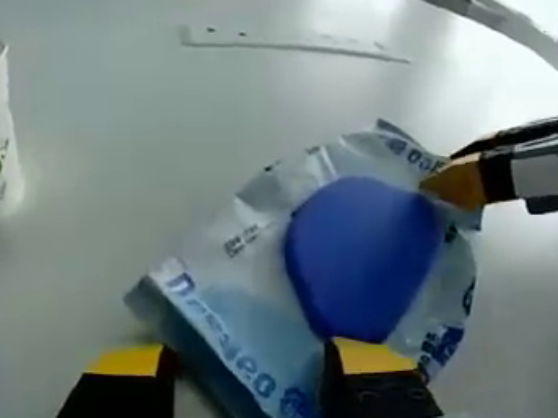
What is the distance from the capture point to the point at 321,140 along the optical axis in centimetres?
23.6

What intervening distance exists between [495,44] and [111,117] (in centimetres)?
114.2

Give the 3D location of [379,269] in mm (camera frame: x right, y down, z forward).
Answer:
(49, 29, 160)

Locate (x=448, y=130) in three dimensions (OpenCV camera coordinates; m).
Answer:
(0.167, -0.074, 0.303)

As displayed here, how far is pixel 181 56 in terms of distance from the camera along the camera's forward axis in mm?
278

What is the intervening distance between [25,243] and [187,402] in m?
0.107

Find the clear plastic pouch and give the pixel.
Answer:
(309, 287)

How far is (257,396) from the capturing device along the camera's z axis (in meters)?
0.105

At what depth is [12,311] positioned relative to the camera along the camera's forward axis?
0.110 meters

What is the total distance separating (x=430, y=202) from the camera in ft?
0.666

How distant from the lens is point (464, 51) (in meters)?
0.586

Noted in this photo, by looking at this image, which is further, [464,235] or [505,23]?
[505,23]

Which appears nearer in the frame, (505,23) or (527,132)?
(527,132)

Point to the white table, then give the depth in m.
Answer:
(122, 108), 0.213 m

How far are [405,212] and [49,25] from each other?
16.25 inches

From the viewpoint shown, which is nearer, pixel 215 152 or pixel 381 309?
pixel 381 309

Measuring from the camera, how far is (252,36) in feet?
1.111

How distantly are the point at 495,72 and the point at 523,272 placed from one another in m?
0.549

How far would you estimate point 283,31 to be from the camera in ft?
1.214
